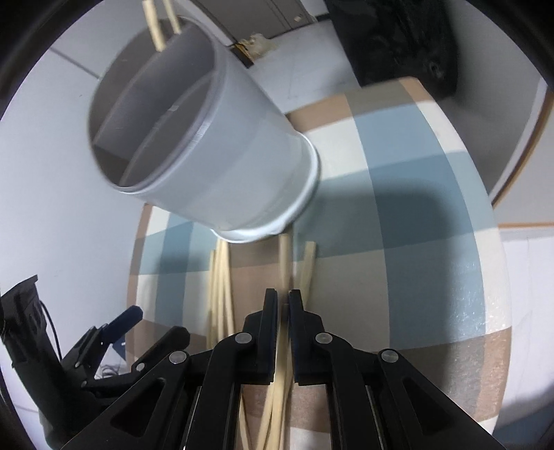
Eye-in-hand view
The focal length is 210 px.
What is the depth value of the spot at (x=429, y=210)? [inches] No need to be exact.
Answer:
4 inches
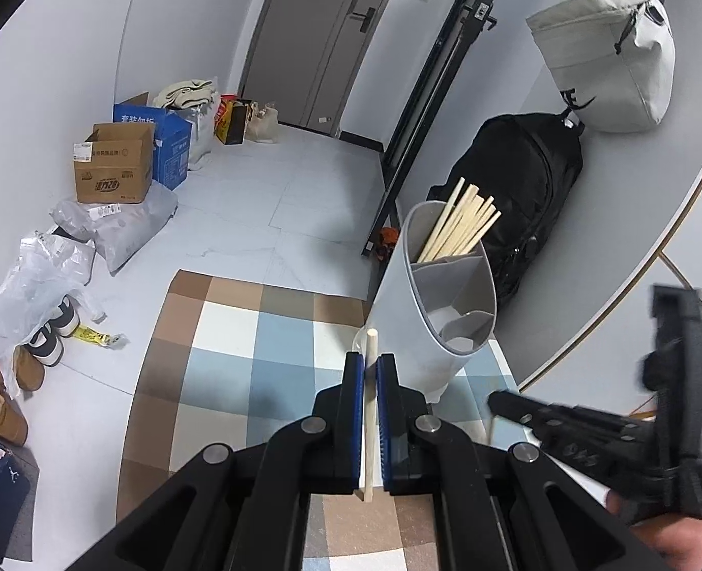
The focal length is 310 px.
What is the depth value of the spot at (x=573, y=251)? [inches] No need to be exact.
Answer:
16 inches
